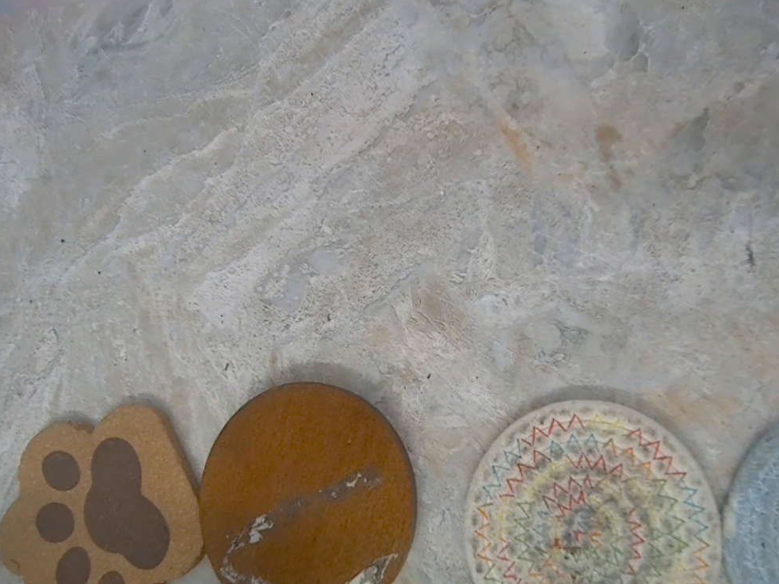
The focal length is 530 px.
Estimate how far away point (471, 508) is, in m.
0.250
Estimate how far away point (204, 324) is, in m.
0.293
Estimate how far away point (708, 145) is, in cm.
24.6
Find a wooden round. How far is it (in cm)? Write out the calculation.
Location: (307, 489)
Opposite edges: (200, 507), (415, 507)
Span in pixels = 415 - 200 = 215 px
True span ≈ 11.1 cm
Depth = focal length * true span / span in pixels = 530 * 11.1 / 215 = 27.4 cm
